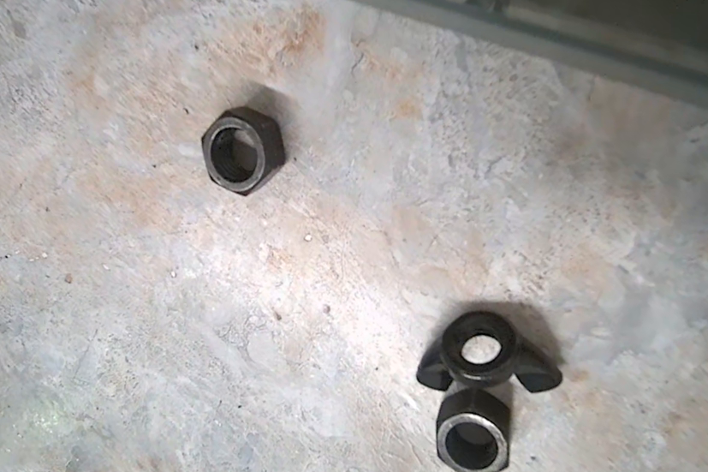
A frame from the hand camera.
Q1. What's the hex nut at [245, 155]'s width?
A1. 0.9 inches.

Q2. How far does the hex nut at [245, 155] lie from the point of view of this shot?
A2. 6.7 inches.

